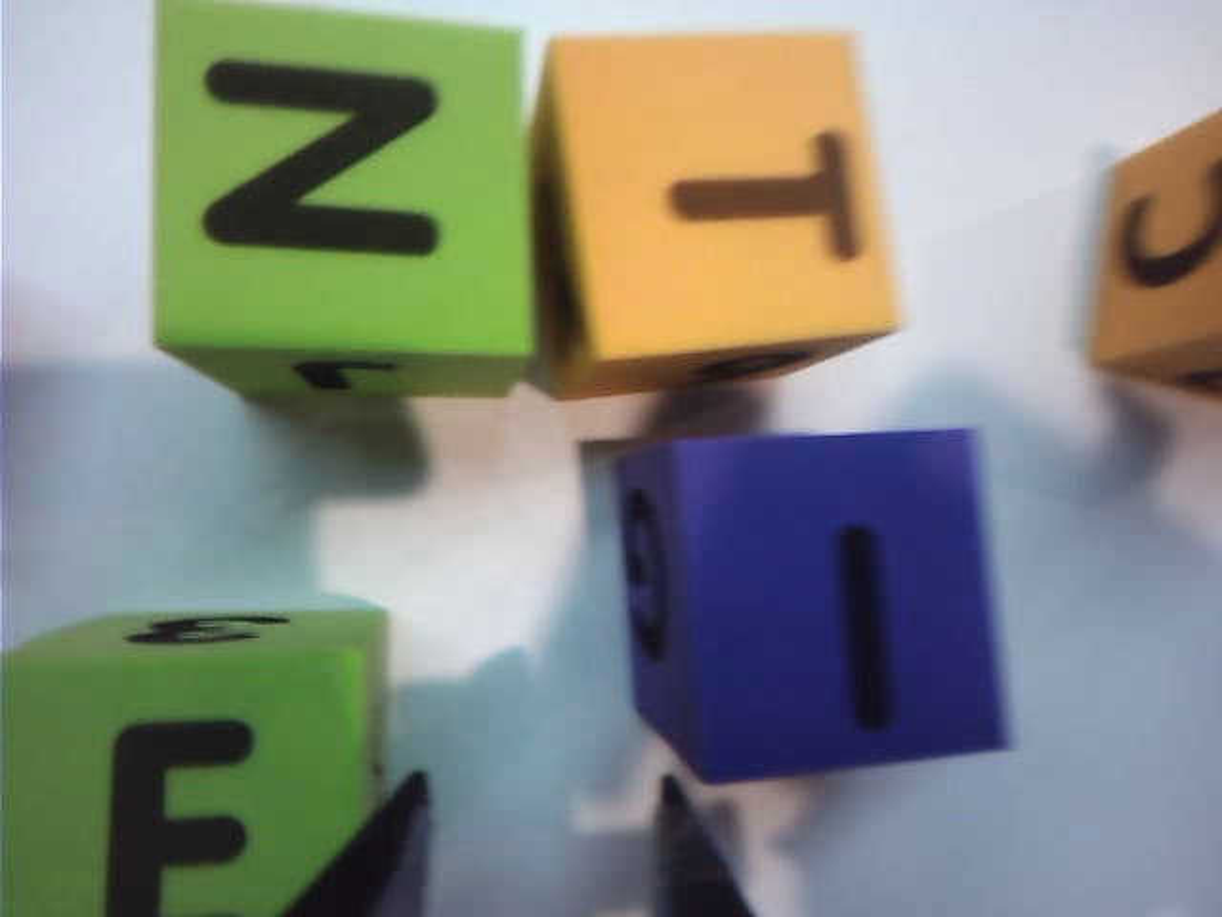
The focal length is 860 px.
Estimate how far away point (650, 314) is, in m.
0.130
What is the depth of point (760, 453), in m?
0.132
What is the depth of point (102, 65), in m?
0.164
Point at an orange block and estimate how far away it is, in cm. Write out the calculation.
Location: (1159, 287)
Edges: (1157, 144), (1157, 379)
Apparent size = 379 - 144 = 235 px
True size ≈ 5.2 cm
Depth = focal length · true size / apparent size = 860 · 5.2 / 235 = 19.0 cm
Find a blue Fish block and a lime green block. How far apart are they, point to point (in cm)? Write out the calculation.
Blue Fish block: at (812, 616), depth ≈ 13.1 cm
Lime green block: at (264, 291), depth ≈ 11.8 cm
Gap across the image ≈ 9.0 cm
Depth gap = 13.1 - 11.8 = 1.3 cm
Straight-line distance = √(gap across the image² + depth gap²) = √(9.0² + 1.3²) = 9.1 cm
